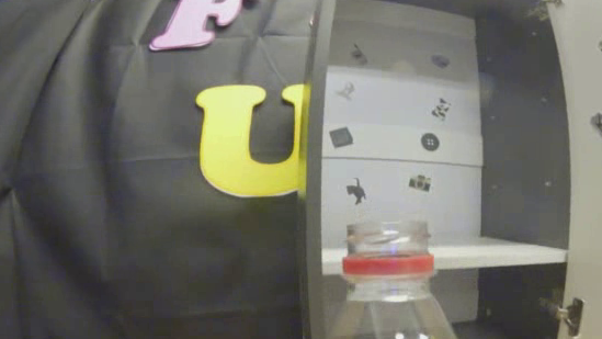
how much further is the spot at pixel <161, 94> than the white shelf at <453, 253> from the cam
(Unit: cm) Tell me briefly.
About 45.2cm.
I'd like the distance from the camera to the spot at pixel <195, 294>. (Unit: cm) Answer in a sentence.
I'd say 71.8cm.
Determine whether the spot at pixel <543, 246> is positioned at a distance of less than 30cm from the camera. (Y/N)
N.
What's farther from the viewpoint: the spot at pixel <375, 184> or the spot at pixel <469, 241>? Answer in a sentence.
That would be the spot at pixel <375, 184>.
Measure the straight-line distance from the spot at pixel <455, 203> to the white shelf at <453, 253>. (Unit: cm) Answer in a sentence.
The distance is about 29.8cm.
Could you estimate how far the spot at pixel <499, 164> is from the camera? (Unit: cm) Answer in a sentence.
The depth is 60.4cm.
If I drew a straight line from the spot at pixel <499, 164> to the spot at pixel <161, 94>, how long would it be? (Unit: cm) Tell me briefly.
Around 79.9cm.
